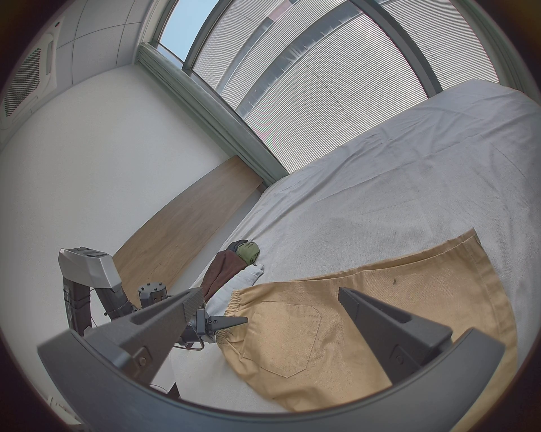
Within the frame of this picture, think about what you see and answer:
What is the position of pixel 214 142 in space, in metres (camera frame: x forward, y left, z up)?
(1.344, 0.568, 0.758)

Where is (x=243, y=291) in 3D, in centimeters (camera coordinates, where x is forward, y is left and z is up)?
(31.2, 6.3, -17.3)

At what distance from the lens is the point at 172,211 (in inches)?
34.76

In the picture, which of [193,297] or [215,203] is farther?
[215,203]

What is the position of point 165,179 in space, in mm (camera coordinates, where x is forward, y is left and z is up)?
(951, 801, 284)

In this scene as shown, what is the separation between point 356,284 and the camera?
192 mm

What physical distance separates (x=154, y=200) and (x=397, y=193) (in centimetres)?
126.2

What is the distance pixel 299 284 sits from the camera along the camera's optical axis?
26.3cm

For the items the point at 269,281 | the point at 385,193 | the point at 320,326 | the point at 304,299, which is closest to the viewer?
the point at 320,326

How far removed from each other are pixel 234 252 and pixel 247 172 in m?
0.993

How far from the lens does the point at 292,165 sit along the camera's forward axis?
131.8cm

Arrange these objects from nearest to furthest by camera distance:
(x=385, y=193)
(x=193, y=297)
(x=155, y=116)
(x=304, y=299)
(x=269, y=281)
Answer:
(x=193, y=297) < (x=304, y=299) < (x=385, y=193) < (x=269, y=281) < (x=155, y=116)

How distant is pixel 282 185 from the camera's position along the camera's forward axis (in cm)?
110.4

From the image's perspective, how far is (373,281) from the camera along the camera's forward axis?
173 mm

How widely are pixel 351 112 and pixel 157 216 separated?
151.5 centimetres

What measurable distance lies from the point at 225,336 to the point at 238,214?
1.011 m

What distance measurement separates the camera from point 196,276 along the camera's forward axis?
855 millimetres

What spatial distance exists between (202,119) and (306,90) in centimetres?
99.0

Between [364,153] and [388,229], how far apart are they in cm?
45.5

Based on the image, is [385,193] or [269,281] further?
[269,281]

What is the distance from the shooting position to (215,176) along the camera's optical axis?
1170 mm

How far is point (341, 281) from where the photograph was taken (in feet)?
0.701

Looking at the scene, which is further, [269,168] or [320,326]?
[269,168]
